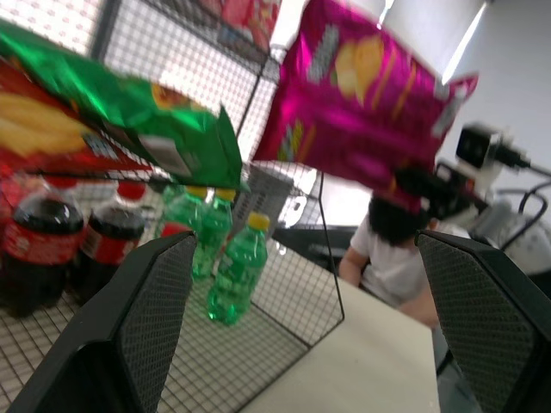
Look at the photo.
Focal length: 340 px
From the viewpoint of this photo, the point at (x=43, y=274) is 32cm away.
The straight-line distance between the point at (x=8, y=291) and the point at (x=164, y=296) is 34cm.
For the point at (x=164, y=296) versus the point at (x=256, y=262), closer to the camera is the point at (x=164, y=296).
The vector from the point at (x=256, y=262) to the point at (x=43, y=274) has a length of 23cm.
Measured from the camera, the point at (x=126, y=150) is 18cm away.
